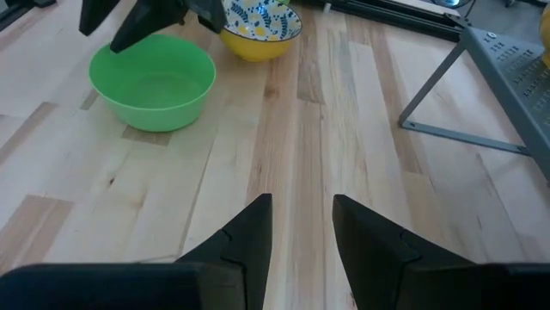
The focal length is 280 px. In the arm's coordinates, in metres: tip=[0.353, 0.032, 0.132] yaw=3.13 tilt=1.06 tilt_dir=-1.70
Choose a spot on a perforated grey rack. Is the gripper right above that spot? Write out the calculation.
Perforated grey rack: pixel (514, 71)
Spot straight below the gripper: (250, 295)
Offset right in the image ~ 0.200 m
Offset up in the image ~ 0.157 m
Image right, in the arm's axes = (cos(yaw), sin(yaw)) = (cos(3.13), sin(3.13)) = (-1.000, 0.012)
Image up, in the arm's axes = (-sin(yaw), cos(yaw)) = (-0.012, -1.000)
Move = offset right * image right + offset up * image up = 0.200 * (-1.000, 0.012) + 0.157 * (-0.012, -1.000) = (-0.202, -0.155) m
New position = tip + move = (0.353, 0.032) + (-0.202, -0.155) = (0.151, -0.123) m
Distance to move = sqrt((-0.202)**2 + (-0.155)**2) = 0.255 m
Lined up (within 0.02 m)? 0.255 >= 0.02, so no
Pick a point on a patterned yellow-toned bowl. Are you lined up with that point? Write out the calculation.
Patterned yellow-toned bowl: pixel (262, 29)
Spot straight below the gripper: (250, 295)
Offset right in the image ~ -0.010 m (measured in the arm's xy plane; from this camera angle, the point appears right of the landing spot)
Offset up in the image ~ 0.357 m
Image right, in the arm's axes = (cos(yaw), sin(yaw)) = (cos(3.13), sin(3.13)) = (-1.000, 0.012)
Image up, in the arm's axes = (-sin(yaw), cos(yaw)) = (-0.012, -1.000)
Move = offset right * image right + offset up * image up = -0.010 * (-1.000, 0.012) + 0.357 * (-0.012, -1.000) = (0.006, -0.357) m
New position = tip + move = (0.353, 0.032) + (0.006, -0.357) = (0.359, -0.325) m
Distance to move = sqrt(0.006**2 + (-0.357)**2) = 0.357 m
Lined up (within 0.02 m)? 0.357 >= 0.02, so no
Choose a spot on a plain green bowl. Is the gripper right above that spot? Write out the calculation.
Plain green bowl: pixel (153, 80)
Spot straight below the gripper: (250, 295)
Offset right in the image ~ -0.132 m
Offset up in the image ~ 0.222 m
Image right, in the arm's axes = (cos(yaw), sin(yaw)) = (cos(3.13), sin(3.13)) = (-1.000, 0.012)
Image up, in the arm's axes = (-sin(yaw), cos(yaw)) = (-0.012, -1.000)
Move = offset right * image right + offset up * image up = -0.132 * (-1.000, 0.012) + 0.222 * (-0.012, -1.000) = (0.129, -0.224) m
New position = tip + move = (0.353, 0.032) + (0.129, -0.224) = (0.482, -0.192) m
Distance to move = sqrt(0.129**2 + (-0.224)**2) = 0.258 m
Lined up (within 0.02 m)? 0.258 >= 0.02, so no
